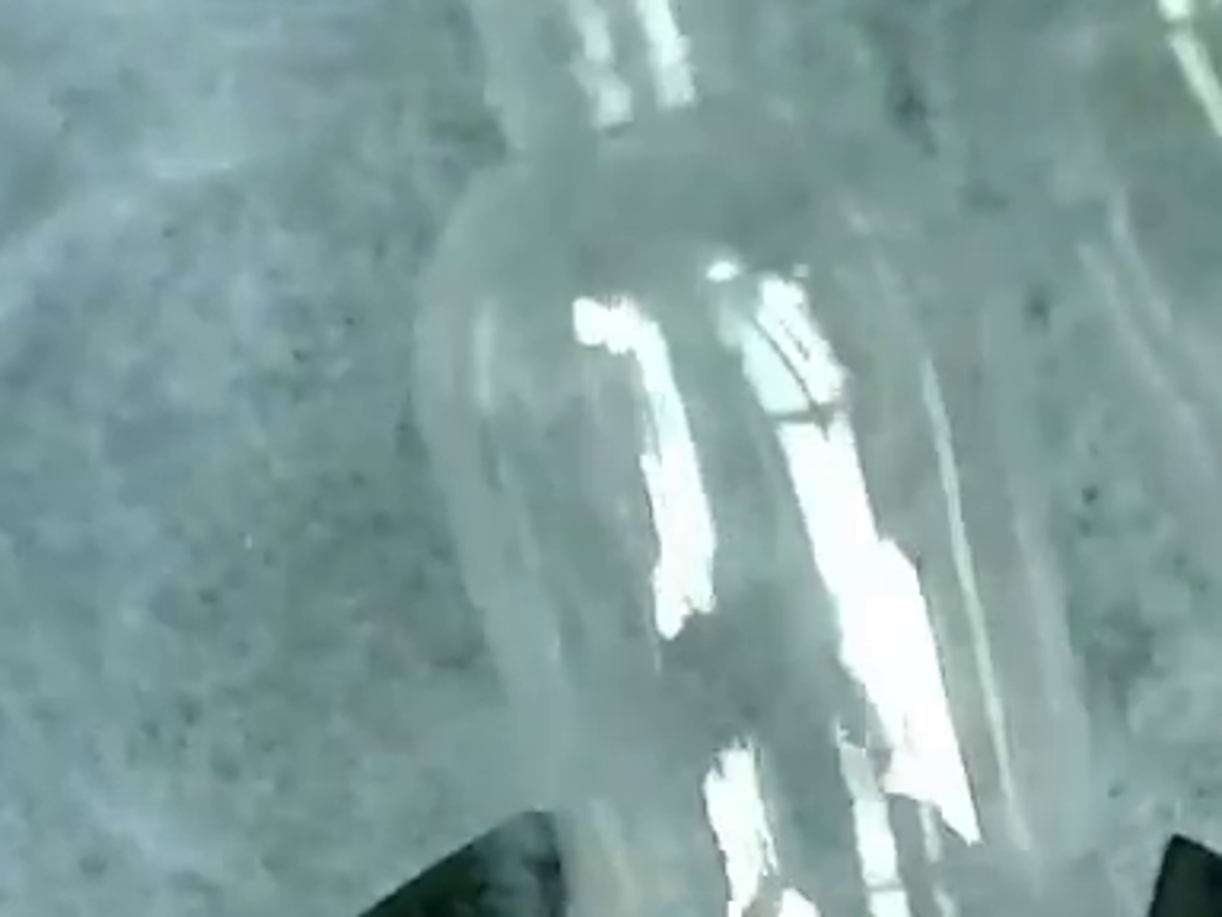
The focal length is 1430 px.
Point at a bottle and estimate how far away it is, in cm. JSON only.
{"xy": [720, 428], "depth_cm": 11.8}
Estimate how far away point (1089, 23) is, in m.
0.11
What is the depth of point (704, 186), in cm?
11.7
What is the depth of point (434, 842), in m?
0.14
